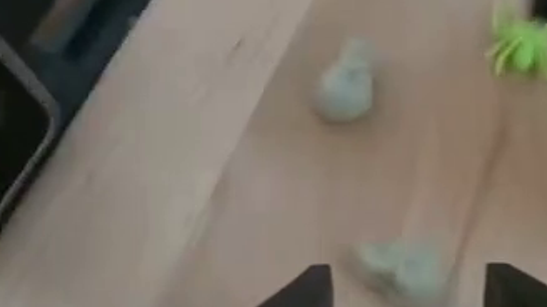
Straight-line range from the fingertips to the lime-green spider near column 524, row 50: 9.7 cm.
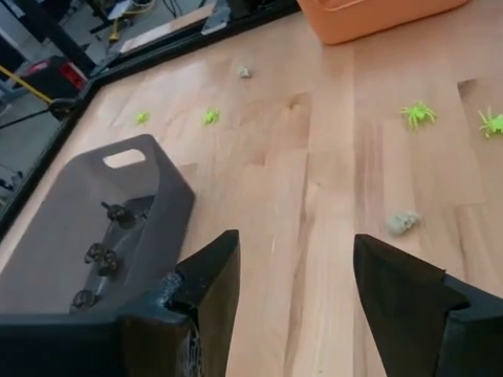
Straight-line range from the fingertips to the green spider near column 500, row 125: 24.5 cm.
